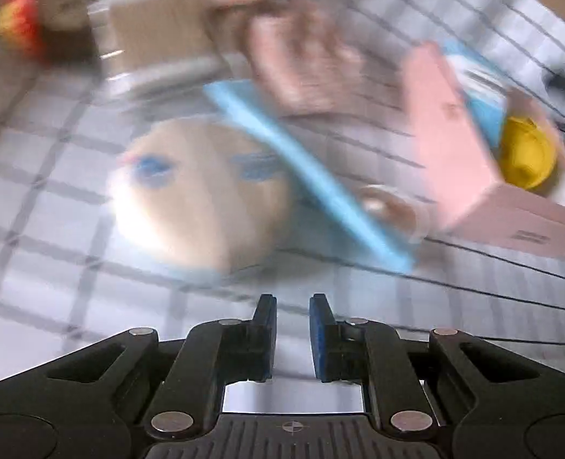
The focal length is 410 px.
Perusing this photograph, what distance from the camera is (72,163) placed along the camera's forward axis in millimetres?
217

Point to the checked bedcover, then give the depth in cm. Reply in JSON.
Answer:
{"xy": [19, 238], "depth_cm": 18.1}

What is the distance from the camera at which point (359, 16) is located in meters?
0.38

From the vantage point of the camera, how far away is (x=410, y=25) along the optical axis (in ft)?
1.30

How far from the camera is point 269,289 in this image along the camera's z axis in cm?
22.6

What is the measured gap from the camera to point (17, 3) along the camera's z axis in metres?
0.19

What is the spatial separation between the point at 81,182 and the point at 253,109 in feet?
0.37

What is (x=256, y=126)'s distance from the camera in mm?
244

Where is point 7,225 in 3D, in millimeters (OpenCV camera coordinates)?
(-146, 0, 181)

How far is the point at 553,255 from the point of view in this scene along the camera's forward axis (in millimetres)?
349

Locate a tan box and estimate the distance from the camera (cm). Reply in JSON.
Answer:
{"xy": [160, 37], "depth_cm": 24.4}

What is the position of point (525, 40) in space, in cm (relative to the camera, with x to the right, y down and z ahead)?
(30.2, -23.1, 40.1)

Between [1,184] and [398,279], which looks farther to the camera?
[398,279]

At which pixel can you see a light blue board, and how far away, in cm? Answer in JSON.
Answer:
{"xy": [306, 168], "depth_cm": 24.0}

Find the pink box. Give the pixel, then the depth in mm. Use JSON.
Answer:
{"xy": [464, 151], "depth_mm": 297}

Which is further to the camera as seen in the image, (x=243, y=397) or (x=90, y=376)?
(x=243, y=397)

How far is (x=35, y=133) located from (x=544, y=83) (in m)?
0.55

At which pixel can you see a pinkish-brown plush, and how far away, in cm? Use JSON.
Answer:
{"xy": [306, 59], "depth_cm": 29.9}

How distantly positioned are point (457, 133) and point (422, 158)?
48mm

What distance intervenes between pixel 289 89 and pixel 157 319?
192 mm

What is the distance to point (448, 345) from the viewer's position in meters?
0.08

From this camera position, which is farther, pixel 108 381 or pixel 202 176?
pixel 202 176
